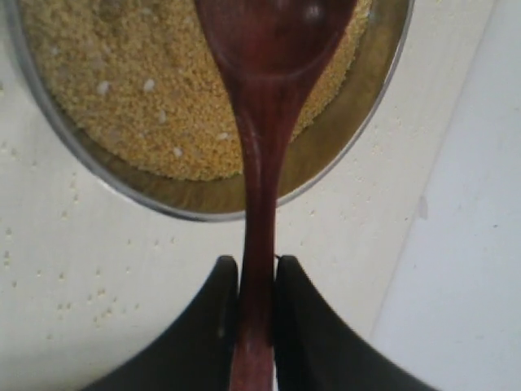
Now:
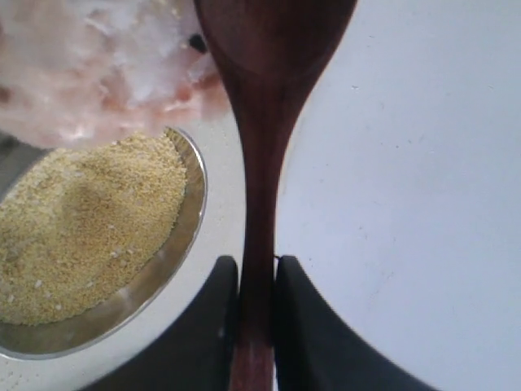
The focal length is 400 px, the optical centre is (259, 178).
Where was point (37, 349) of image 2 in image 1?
[140, 190]
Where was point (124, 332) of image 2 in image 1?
hidden
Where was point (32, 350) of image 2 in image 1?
[132, 187]
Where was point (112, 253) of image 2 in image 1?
hidden
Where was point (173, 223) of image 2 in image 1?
[347, 70]
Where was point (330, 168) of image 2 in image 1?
out of view
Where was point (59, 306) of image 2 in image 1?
[177, 151]
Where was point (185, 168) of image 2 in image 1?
out of view
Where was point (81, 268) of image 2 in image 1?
[213, 99]
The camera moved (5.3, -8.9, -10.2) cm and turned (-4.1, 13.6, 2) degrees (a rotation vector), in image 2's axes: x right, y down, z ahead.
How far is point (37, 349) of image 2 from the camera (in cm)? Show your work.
Match in image 1: (140, 190)
Lens distortion: small
Corrected for the turn = (140, 190) rotated by (4.1, -13.6, -2) degrees = (27, 167)
Disparity in y = 167 - 349 = -182 px
Pixels from centre = 167 - 178 = -11 px
Depth = (focal length × move down - pixels from centre × move ahead) / disparity = (400 × (-8.9) - (-11) × (-10.2)) / (-182) = (-3560 - 112.2) / (-182) = -3672.2 / (-182) = 20.2 cm
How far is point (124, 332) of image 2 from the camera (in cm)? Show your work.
Match in image 1: hidden, so can't triangulate
Depth ≈ 35.7 cm
